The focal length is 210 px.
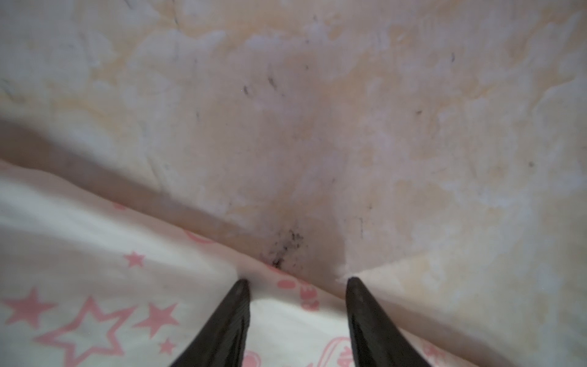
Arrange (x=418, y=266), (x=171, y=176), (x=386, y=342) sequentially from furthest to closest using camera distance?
(x=418, y=266) > (x=171, y=176) > (x=386, y=342)

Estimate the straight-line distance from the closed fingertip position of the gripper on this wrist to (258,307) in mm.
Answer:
17

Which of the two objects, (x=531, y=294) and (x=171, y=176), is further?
(x=531, y=294)

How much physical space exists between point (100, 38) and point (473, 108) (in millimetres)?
163

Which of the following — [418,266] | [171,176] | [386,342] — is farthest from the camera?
[418,266]

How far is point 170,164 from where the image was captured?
8.5 cm

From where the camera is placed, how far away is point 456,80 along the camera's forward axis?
0.321 ft

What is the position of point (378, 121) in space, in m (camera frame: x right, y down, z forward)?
(0.039, -0.026, 0.095)

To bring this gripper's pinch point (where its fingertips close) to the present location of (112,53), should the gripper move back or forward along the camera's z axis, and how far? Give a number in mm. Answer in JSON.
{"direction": "back", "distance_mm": 18}

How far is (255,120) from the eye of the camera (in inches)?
3.45

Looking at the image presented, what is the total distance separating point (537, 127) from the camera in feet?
0.354

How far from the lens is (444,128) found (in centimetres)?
10.0

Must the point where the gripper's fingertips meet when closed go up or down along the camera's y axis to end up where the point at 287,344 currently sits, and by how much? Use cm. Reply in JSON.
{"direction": "down", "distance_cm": 1.9}

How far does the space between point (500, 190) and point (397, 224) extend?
6.1 cm

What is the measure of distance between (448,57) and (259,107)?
9.0cm

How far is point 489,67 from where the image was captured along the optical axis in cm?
9.9

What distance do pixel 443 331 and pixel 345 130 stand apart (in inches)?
4.64

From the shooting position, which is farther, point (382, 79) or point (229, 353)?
point (382, 79)

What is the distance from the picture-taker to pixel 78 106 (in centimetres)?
7.8

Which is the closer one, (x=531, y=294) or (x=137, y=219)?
(x=137, y=219)

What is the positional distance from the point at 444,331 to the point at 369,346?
77mm

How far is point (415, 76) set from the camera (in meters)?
0.095

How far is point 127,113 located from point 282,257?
0.280ft

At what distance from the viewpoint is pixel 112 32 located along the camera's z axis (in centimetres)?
7.6

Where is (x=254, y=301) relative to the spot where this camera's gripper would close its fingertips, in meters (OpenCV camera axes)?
(-0.018, -0.002, -0.006)

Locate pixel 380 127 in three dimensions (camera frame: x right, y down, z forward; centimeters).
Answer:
(4.0, -2.3, 9.6)

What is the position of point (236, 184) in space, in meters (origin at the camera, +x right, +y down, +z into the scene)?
(-0.025, 0.001, 0.089)
